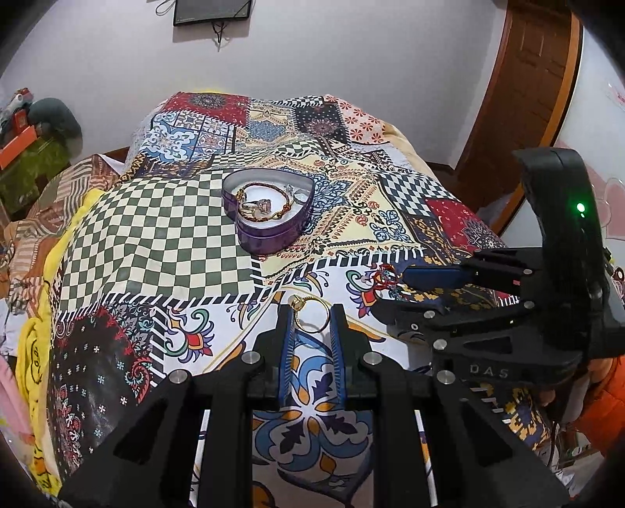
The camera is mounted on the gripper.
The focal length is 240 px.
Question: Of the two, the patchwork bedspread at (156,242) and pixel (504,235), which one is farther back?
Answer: pixel (504,235)

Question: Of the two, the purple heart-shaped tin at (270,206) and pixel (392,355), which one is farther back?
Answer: the purple heart-shaped tin at (270,206)

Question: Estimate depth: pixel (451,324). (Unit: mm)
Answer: 102 millimetres

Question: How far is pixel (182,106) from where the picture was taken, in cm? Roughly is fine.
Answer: 46 centimetres

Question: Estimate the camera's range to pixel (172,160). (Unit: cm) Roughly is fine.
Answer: 38 centimetres

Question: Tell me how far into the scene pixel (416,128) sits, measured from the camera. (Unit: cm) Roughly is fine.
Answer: 162 centimetres

